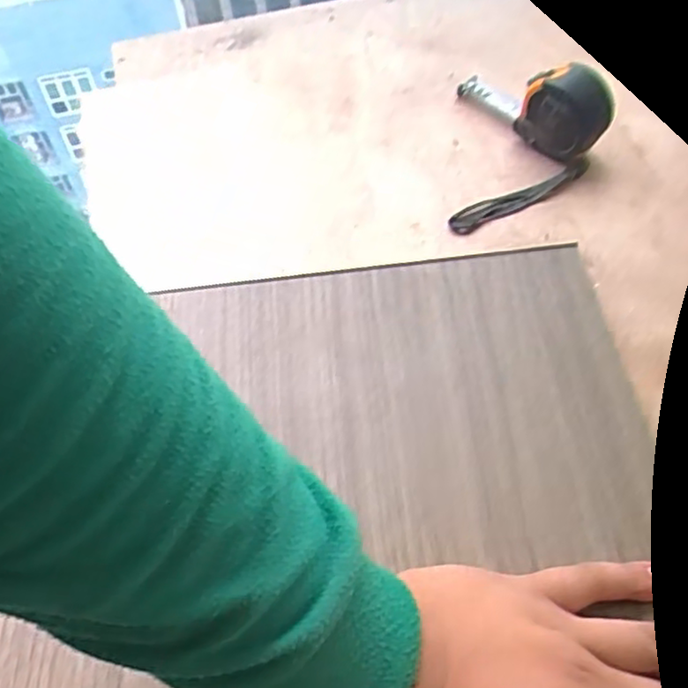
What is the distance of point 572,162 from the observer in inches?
19.76

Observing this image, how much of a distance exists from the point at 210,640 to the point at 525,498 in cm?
18.7

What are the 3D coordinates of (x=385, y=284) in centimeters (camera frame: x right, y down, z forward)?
(2.5, -3.6, 42.1)

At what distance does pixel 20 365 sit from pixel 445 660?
18.5cm

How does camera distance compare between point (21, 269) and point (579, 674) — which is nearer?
point (21, 269)

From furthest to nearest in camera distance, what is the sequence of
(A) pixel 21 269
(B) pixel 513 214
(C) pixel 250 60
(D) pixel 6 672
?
(C) pixel 250 60
(B) pixel 513 214
(D) pixel 6 672
(A) pixel 21 269

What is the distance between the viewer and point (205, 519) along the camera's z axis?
0.192m

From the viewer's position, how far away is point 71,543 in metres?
0.172

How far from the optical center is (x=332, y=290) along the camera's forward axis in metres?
0.421

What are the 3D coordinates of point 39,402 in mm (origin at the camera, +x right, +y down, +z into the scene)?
(-68, 13, 156)

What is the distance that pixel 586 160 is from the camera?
50.1cm

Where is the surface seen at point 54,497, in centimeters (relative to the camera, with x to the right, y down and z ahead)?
(-6.8, 3.6, 16.6)

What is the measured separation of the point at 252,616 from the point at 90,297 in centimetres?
10.0

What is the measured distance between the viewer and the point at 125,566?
18.2 centimetres

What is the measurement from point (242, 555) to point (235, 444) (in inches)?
1.23

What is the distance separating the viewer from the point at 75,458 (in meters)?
0.165

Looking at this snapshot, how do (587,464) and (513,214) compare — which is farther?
(513,214)

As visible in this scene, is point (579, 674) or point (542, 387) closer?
point (579, 674)

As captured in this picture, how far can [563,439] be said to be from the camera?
356mm

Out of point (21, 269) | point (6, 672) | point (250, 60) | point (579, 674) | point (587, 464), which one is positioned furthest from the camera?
point (250, 60)

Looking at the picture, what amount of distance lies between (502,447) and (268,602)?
0.606 ft

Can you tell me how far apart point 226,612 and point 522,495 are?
187 mm

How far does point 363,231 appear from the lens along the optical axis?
0.484 meters
